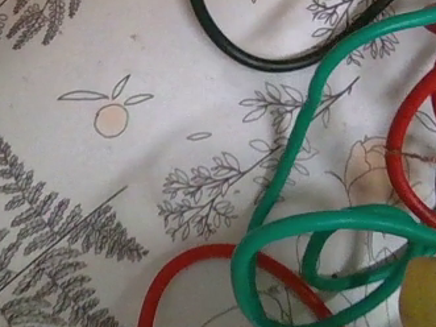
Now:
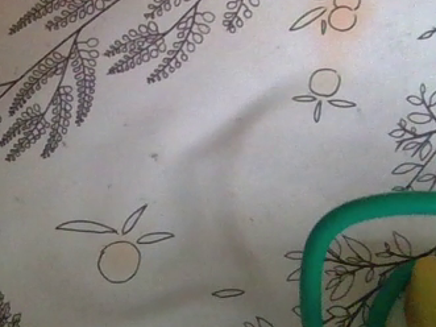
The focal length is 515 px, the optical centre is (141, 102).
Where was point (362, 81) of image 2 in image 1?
out of view
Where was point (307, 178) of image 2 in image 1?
[251, 44]
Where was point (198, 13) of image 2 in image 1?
out of view
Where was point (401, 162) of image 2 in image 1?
[317, 28]
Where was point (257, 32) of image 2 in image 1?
out of view
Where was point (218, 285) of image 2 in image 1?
[190, 131]
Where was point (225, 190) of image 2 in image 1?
[190, 58]
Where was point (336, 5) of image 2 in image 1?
out of view
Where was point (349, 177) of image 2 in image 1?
[281, 41]
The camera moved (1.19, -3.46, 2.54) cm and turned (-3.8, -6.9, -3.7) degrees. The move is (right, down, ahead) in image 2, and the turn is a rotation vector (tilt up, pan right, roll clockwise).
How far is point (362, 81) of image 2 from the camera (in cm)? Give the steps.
In image 1: out of view, so can't triangulate
Depth ~ 9.7 cm
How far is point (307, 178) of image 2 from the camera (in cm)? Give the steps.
In image 1: (251, 44)
Lens distortion: small
Without the rotation = (251, 44) rotated by (3.8, 6.9, 3.7) degrees = (324, 16)
Disparity in y = 16 - 178 = -162 px
Pixels from centre = 16 - 102 = -86 px
Depth = (focal length * move down - pixels from centre * move ahead) / disparity = (515 * (-3.46) - (-86) * 2.54) / (-162) = (-1781.9 - (-218.44)) / (-162) = -1563.46 / (-162) = 9.7 cm
